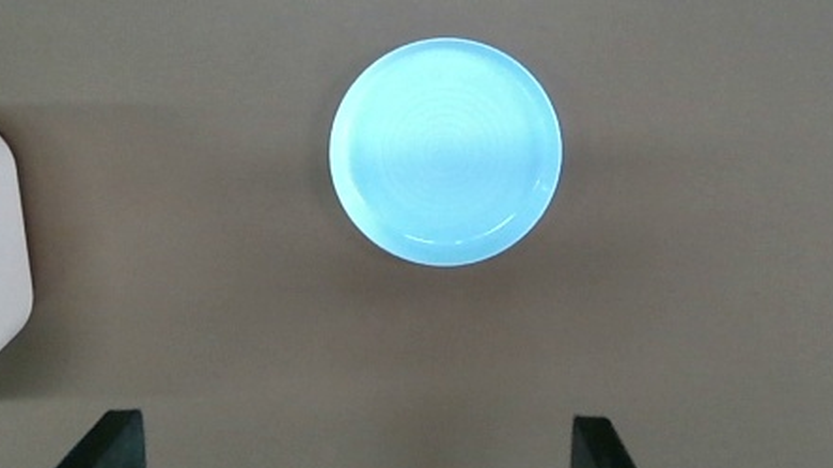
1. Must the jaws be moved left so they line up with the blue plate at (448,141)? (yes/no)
no
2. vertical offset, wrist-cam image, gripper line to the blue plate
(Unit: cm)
3 centimeters up
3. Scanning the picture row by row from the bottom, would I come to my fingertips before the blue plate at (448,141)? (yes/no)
yes
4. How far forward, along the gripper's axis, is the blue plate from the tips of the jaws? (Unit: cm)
approx. 43 centimeters
